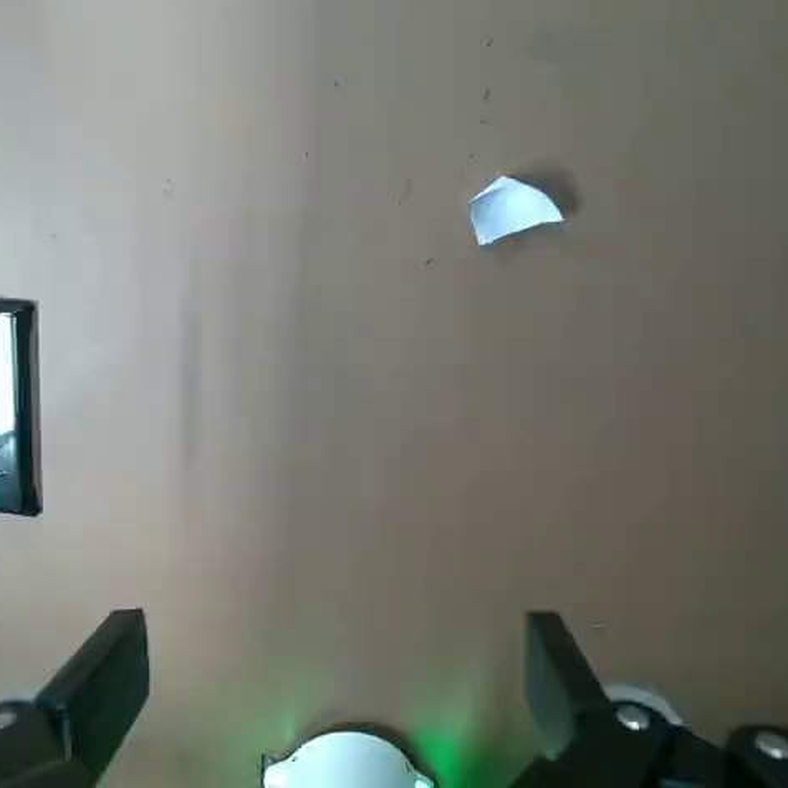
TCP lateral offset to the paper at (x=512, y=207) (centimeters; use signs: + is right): +11.6
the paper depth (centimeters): 51.4
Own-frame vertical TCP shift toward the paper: up
